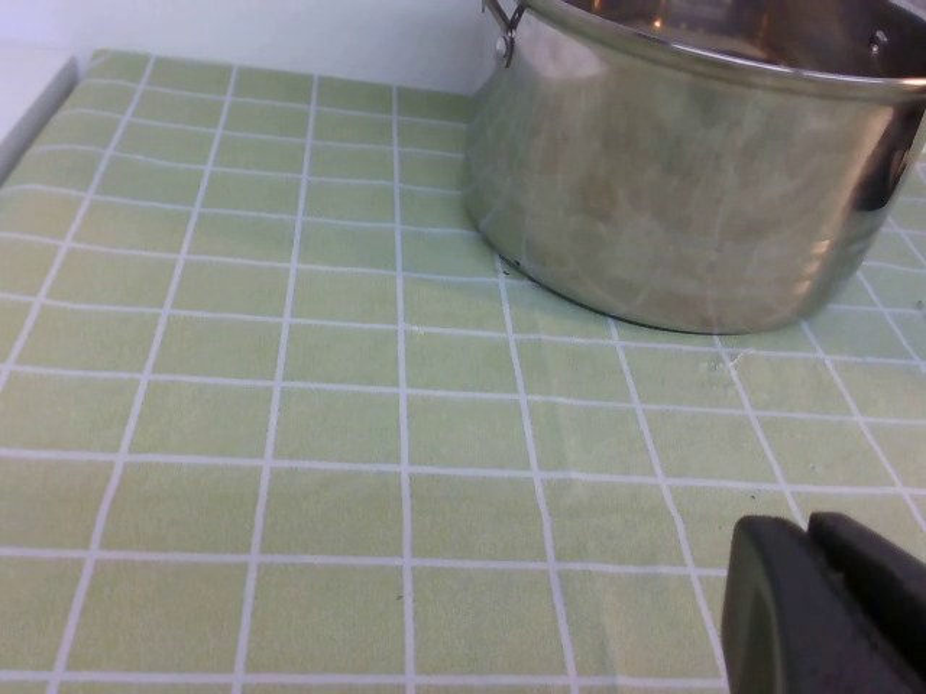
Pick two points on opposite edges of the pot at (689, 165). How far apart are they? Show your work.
True span ≈ 19.9 cm
Opposite edges: (468, 166), (912, 166)
Apparent span = 912 - 468 = 444 px
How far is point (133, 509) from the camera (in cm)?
28.7
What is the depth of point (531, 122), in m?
0.376
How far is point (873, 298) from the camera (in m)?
0.457
